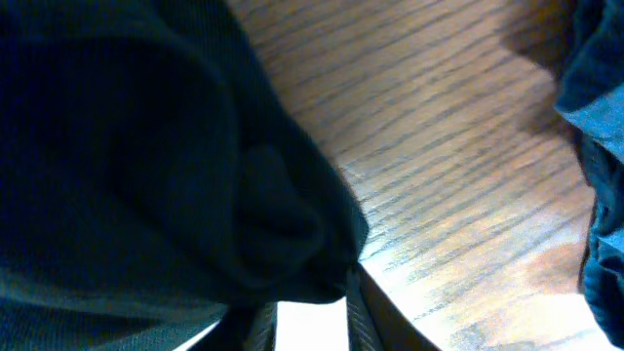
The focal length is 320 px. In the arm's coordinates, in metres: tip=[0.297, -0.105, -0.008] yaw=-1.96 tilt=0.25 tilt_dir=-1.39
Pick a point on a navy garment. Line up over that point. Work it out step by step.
Navy garment: at (590, 102)
Where the gripper would land: (308, 290)
Error right in the image ~ 0.058 m
Error up in the image ~ 0.055 m
Image right, in the arm's axes = (cos(yaw), sin(yaw)) = (cos(-1.96), sin(-1.96)) = (-0.379, -0.925)
Image up, in the arm's axes = (-sin(yaw), cos(yaw)) = (0.925, -0.379)
Move = error right * image right + error up * image up = 0.058 * (-0.379, -0.925) + 0.055 * (0.925, -0.379) = (0.029, -0.074) m
Target = tip + move = (0.297, -0.105) + (0.029, -0.074) = (0.326, -0.179) m
Distance to move = sqrt(0.029**2 + (-0.074)**2) = 0.079 m
Already lined up (within 0.02 m)? 0.079 >= 0.02, so no
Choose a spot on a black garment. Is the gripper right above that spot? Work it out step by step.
Black garment: at (180, 214)
Where the gripper would land: (308, 290)
Error right in the image ~ -0.033 m
Error up in the image ~ 0.028 m
Image right, in the arm's axes = (cos(yaw), sin(yaw)) = (cos(-1.96), sin(-1.96)) = (-0.379, -0.925)
Image up, in the arm's axes = (-sin(yaw), cos(yaw)) = (0.925, -0.379)
Move = error right * image right + error up * image up = -0.033 * (-0.379, -0.925) + 0.028 * (0.925, -0.379) = (0.038, 0.020) m
Target = tip + move = (0.297, -0.105) + (0.038, 0.020) = (0.335, -0.085) m
Distance to move = sqrt(0.038**2 + 0.020**2) = 0.043 m
Lined up (within 0.02 m)? 0.043 >= 0.02, so no
